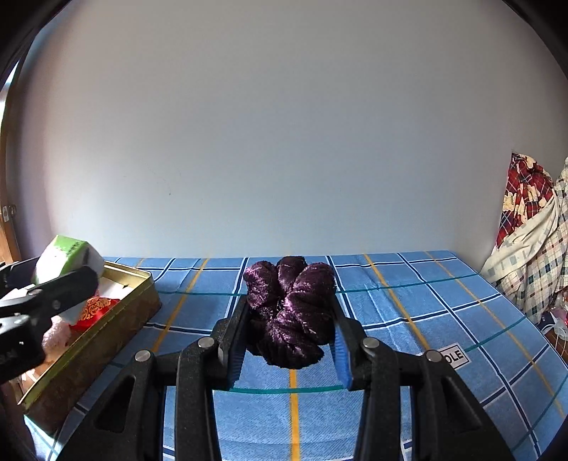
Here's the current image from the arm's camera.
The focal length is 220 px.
Along the viewing direction, how far away is the spot at 241,405, in centimetres?
Answer:
15.1 cm
Would you say the spot at 282,272 lies more than 5.3 cm from where the camera is? Answer yes or no.
Answer:
yes
Distance from the spot at 427,226 to the spot at 278,375, in centimetres?
Answer:
43.2 cm
Find the distance between the spot at 431,179 and the camera. (in centimetres)
Answer:
37.9 cm
